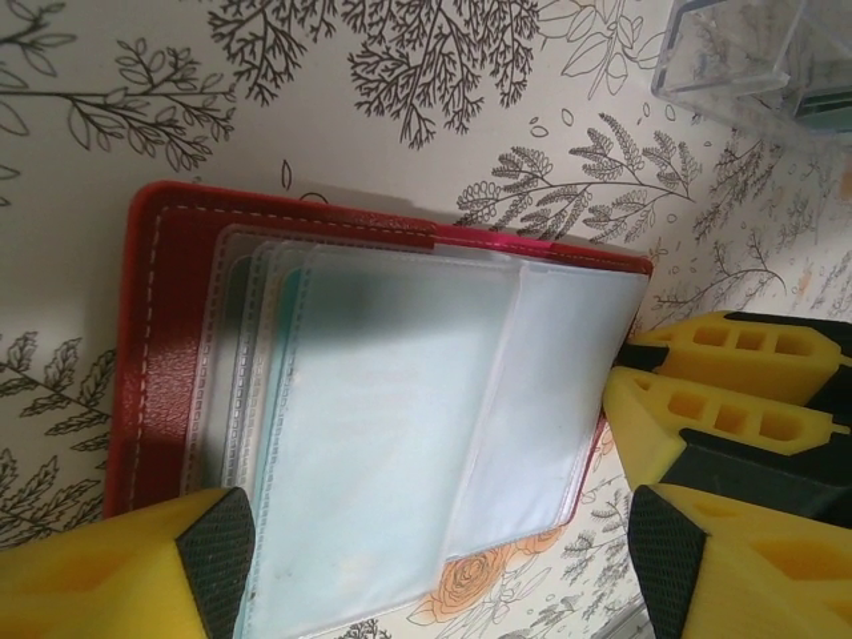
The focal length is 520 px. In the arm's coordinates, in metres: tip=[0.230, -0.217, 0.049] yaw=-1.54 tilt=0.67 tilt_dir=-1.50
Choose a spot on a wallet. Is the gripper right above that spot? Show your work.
Wallet: at (392, 376)
Spot straight below the gripper: (362, 438)
Gap right in the image ≈ 0.007 m
Gap up in the image ≈ 0.014 m
Image right, in the arm's axes = (cos(yaw), sin(yaw)) = (cos(-1.54), sin(-1.54)) = (0.031, -1.000)
Image up, in the arm's axes = (-sin(yaw), cos(yaw)) = (1.000, 0.031)
Move = gap right × image right + gap up × image up = 0.007 × (0.031, -1.000) + 0.014 × (1.000, 0.031) = (0.014, -0.007) m
Target = tip + move = (0.230, -0.217) + (0.014, -0.007) = (0.244, -0.224) m
Distance to move = √(0.014² + (-0.007)²) = 0.016 m
Lined up (within 0.02 m)? 0.016 < 0.02, so yes
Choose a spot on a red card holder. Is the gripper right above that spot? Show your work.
Red card holder: at (176, 222)
Spot straight below the gripper: (362, 438)
Gap right in the image ≈ -0.027 m
Gap up in the image ≈ 0.052 m
Image right, in the arm's axes = (cos(yaw), sin(yaw)) = (cos(-1.54), sin(-1.54)) = (0.031, -1.000)
Image up, in the arm's axes = (-sin(yaw), cos(yaw)) = (1.000, 0.031)
Move = gap right × image right + gap up × image up = -0.027 × (0.031, -1.000) + 0.052 × (1.000, 0.031) = (0.051, 0.029) m
Target = tip + move = (0.230, -0.217) + (0.051, 0.029) = (0.281, -0.188) m
Distance to move = √(0.051² + 0.029²) = 0.059 m
Lined up (within 0.02 m)? 0.059 ≥ 0.02, so no
